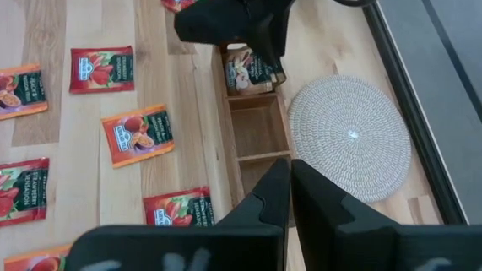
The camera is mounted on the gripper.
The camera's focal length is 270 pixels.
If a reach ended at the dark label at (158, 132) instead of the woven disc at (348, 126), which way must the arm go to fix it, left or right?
right

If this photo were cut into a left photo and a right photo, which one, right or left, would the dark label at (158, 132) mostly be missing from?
right

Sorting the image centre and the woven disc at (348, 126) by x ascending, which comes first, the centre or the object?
the centre

